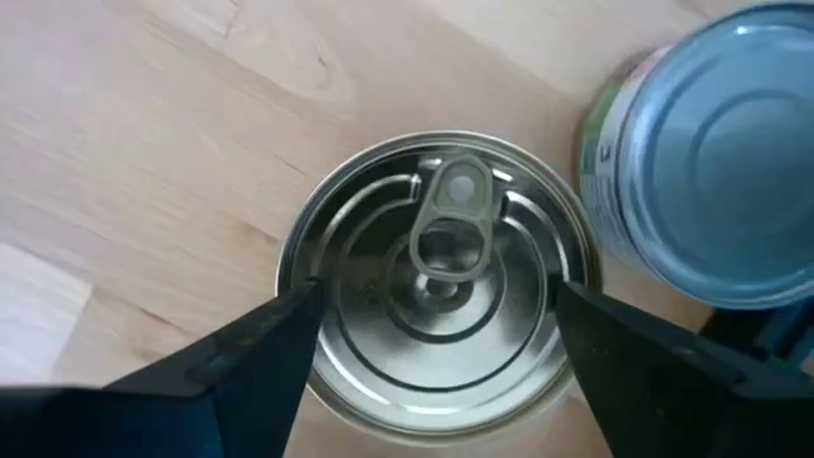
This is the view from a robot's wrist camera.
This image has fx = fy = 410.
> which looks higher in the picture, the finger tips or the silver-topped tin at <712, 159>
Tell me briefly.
The silver-topped tin at <712, 159> is higher in the picture.
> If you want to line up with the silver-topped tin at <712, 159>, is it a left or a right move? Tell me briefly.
I'm going with right.
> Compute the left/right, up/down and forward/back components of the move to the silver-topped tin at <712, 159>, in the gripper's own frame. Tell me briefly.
It's 3.2 inches right, 1.2 inches up and 1.1 inches forward.
